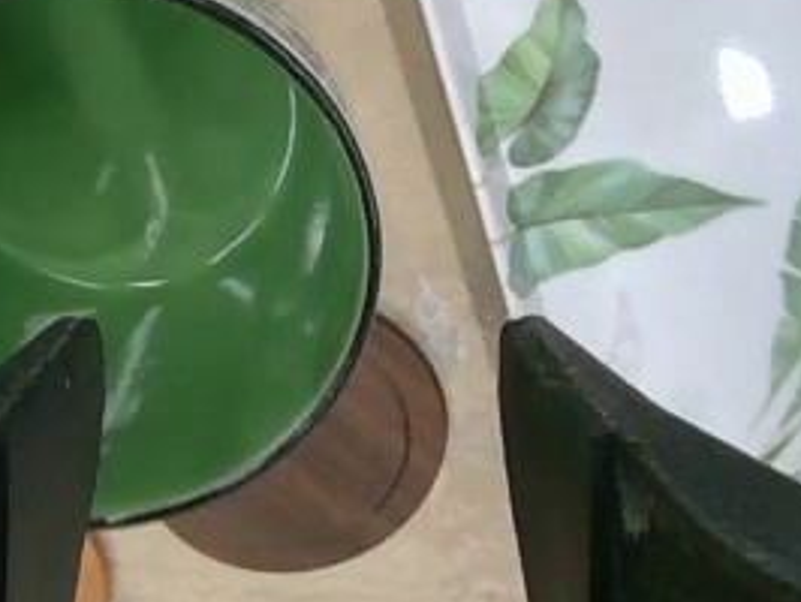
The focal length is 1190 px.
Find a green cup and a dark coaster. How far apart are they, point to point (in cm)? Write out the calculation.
Green cup: pixel (34, 212), depth ~ 29.8 cm
Dark coaster: pixel (344, 462), depth ~ 34.0 cm
Difference in the image plane ~ 10.7 cm
Depth difference = 34.0 - 29.8 = 4.2 cm
Straight-line distance = sqrt(difference in the image plane**2 + depth difference**2) = sqrt(10.7**2 + 4.2**2) = 11.5 cm
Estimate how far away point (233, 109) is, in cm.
29.3
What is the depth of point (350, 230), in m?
0.207
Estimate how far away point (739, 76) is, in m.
0.310
